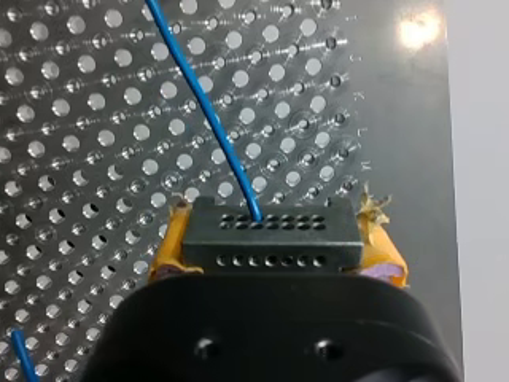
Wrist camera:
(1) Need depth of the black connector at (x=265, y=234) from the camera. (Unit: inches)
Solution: 4.6 inches.
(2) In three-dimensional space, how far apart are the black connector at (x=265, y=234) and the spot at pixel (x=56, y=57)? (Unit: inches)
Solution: 7.8 inches.
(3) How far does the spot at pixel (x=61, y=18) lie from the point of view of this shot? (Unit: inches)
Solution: 10.0 inches.
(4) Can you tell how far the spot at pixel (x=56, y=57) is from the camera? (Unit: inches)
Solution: 10.3 inches.
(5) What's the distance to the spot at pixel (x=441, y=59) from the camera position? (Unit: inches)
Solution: 10.1 inches.
